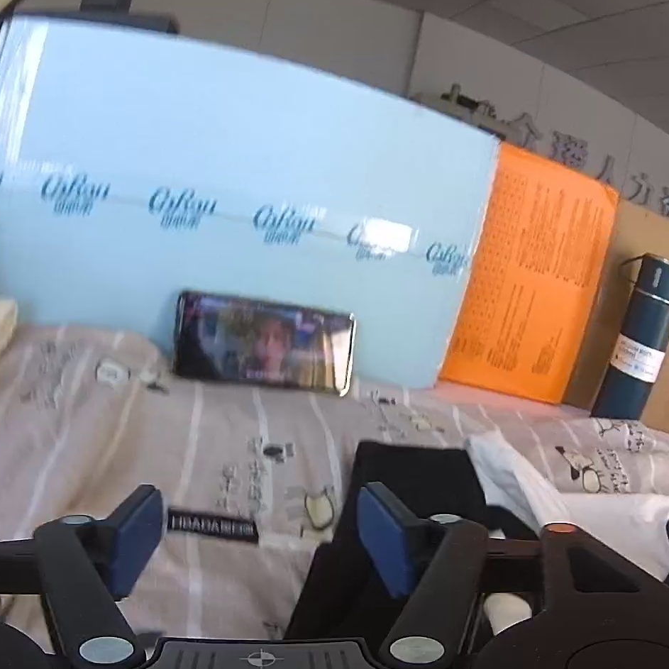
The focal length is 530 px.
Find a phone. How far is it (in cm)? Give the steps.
Location: (265, 349)
Edge pixels: (174, 333), (354, 353)
Apparent span = √((354 - 174)² + (353 - 333)²) = 181 px
Real span ≈ 16.1 cm
Depth = focal length × real span / apparent span = 530 × 16.1 / 181 = 47.1 cm
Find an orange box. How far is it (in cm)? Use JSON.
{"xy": [524, 274], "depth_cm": 54.9}
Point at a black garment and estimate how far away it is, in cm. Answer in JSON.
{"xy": [411, 482], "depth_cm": 29.6}
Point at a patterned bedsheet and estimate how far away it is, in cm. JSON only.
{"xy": [135, 445], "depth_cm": 29.8}
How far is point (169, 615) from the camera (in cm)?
18.8
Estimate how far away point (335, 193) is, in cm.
43.2
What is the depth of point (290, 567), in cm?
23.2
